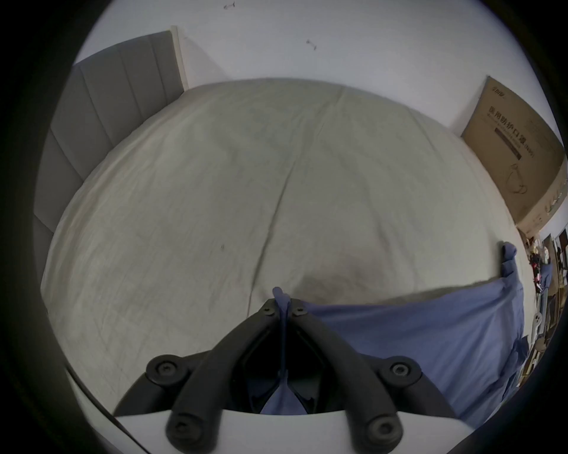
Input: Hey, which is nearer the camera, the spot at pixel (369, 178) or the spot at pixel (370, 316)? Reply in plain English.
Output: The spot at pixel (370, 316) is nearer the lens.
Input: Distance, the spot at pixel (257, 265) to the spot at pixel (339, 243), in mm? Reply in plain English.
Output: Just about 77 mm.
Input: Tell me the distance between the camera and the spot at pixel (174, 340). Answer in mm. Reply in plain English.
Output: Estimated at 101 mm.
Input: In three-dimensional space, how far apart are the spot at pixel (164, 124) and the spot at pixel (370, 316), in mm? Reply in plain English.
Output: Around 545 mm, point to point.
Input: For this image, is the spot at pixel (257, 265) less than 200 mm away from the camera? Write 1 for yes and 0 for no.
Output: 1
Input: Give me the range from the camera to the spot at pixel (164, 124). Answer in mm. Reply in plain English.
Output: 304 mm, roughly.
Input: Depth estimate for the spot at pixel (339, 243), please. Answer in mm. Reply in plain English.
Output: 151 mm.
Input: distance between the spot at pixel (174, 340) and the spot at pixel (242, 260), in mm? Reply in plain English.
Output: Roughly 98 mm in a straight line.
